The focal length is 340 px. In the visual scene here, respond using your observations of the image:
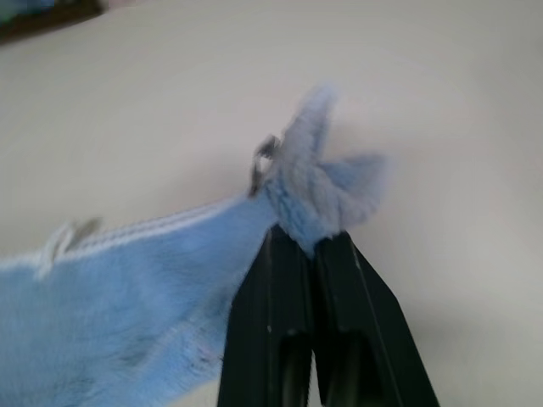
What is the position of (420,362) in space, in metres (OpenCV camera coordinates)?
(0.027, 0.028, 0.058)

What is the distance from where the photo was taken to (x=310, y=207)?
3.05 inches

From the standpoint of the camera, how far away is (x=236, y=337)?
6.1cm

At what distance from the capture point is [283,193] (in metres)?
0.080

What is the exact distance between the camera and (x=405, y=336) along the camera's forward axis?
61 mm

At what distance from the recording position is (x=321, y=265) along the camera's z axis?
0.069 metres

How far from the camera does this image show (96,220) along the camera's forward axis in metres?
0.226

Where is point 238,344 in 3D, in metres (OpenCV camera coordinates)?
(-0.005, 0.025, 0.059)

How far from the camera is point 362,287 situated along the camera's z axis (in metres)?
0.066

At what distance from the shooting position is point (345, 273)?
0.067 metres

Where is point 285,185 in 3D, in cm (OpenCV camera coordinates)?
(0.5, -0.4, 8.2)

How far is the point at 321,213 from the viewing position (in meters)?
0.078
